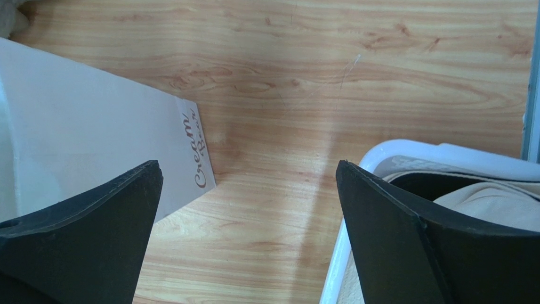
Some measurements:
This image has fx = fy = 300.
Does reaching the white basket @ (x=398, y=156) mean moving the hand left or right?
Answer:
right
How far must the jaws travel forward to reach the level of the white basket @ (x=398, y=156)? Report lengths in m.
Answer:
0.073
